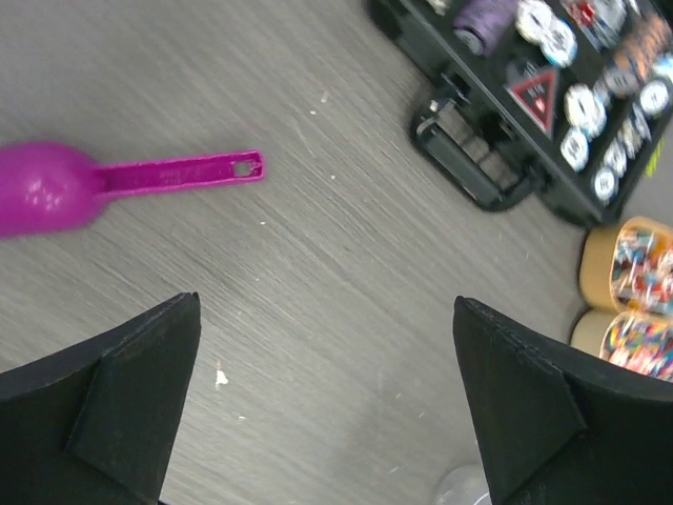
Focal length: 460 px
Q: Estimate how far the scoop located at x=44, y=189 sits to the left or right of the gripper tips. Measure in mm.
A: 174 millimetres to the left
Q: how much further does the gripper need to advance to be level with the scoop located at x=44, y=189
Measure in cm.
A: 12.7 centimetres
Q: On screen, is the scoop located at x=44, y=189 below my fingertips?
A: no
